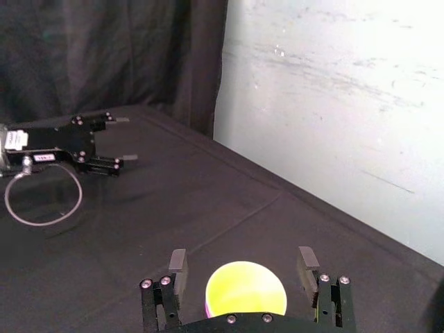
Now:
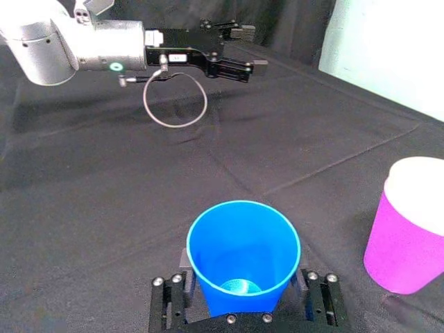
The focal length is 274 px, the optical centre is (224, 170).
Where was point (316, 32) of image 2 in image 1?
[210, 98]
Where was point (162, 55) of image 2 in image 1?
[26, 157]
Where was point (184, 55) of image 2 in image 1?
[52, 155]
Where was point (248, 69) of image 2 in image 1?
[116, 166]
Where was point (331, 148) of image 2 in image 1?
[205, 225]
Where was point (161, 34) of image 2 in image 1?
[26, 134]
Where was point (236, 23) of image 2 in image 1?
[110, 117]
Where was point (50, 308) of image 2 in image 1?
out of view
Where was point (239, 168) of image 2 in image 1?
[113, 259]
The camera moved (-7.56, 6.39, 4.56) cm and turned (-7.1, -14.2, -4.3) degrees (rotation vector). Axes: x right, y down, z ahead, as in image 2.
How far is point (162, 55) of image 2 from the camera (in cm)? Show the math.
Match in image 1: (26, 157)
Lens distortion: small
With the camera's turn undone = (26, 157) rotated by (7.1, 14.2, 4.3) degrees = (116, 116)
Parallax in y = 116 − 55 = 61 px
Pixels from centre = 116 − 170 = -54 px
Depth = (focal length × move down − pixels from centre × move ahead) ÷ parallax = (274 × 6.39 − (-54) × 4.56) ÷ 61 = (1750.86 − (-246.24)) ÷ 61 = 1997.1 ÷ 61 = 32.7 cm
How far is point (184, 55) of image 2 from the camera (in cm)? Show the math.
Match in image 1: (52, 155)
Lens distortion: small
With the camera's turn undone = (52, 155) rotated by (7.1, 14.2, 4.3) degrees = (136, 115)
Parallax in y = 115 − 55 = 60 px
Pixels from centre = 115 − 170 = -55 px
Depth = (focal length × move down − pixels from centre × move ahead) ÷ parallax = (274 × 6.39 − (-55) × 4.56) ÷ 60 = (1750.86 − (-250.8)) ÷ 60 = 2001.66 ÷ 60 = 33.4 cm
